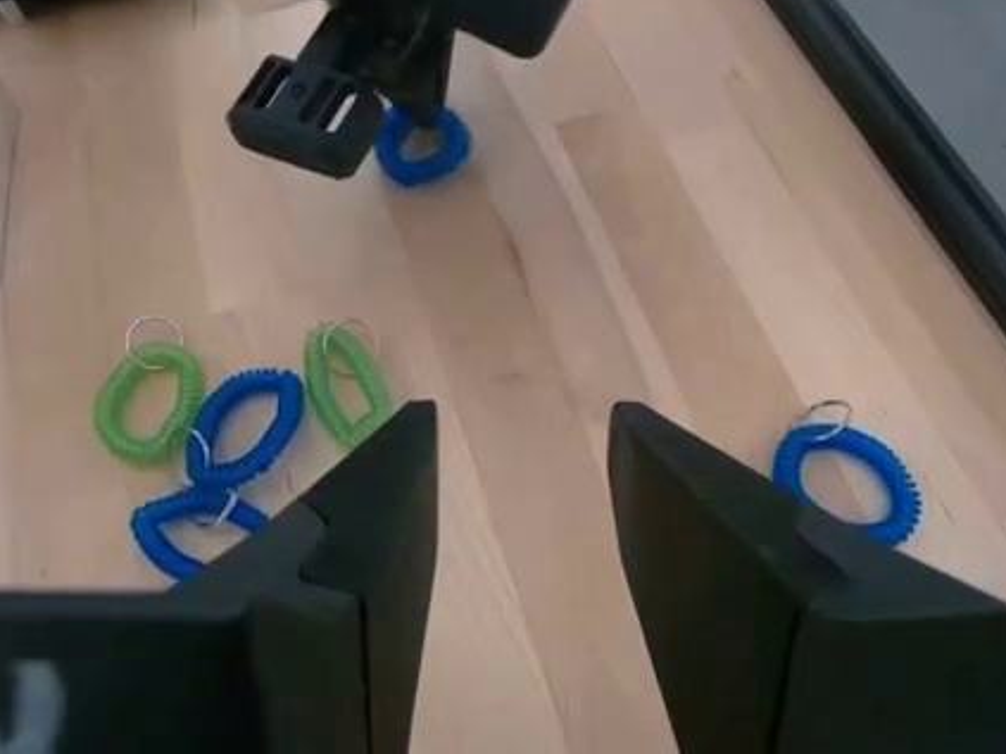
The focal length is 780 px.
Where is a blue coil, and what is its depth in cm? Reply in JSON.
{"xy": [816, 436], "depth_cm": 31.7}
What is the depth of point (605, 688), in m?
0.280
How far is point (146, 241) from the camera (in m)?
0.381
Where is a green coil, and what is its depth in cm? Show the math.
Pixel: (160, 357)
Opposite edges: (123, 457), (172, 346)
Span in the image = √((172 - 123)² + (457 - 346)²) = 121 px
Actual span ≈ 5.2 cm
Depth = focal length × actual span / span in the image = 780 × 5.2 / 121 = 33.5 cm
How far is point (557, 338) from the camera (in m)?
0.350
